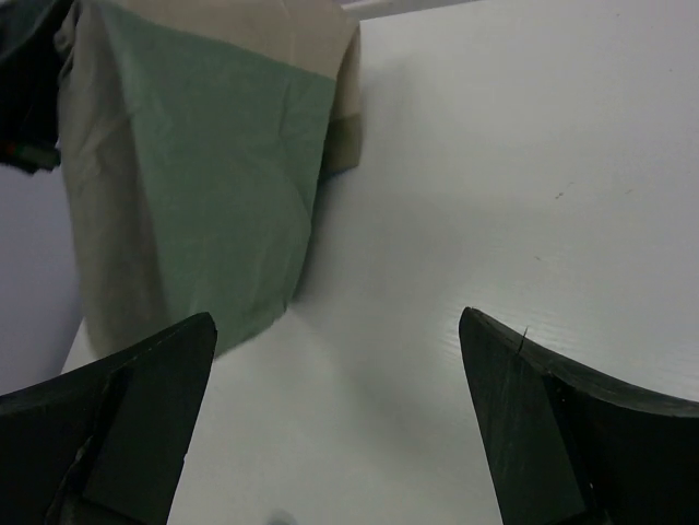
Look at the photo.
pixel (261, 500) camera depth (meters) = 0.395
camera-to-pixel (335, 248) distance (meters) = 0.427
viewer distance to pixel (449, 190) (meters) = 0.374
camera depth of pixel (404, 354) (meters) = 0.353
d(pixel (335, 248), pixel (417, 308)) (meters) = 0.111
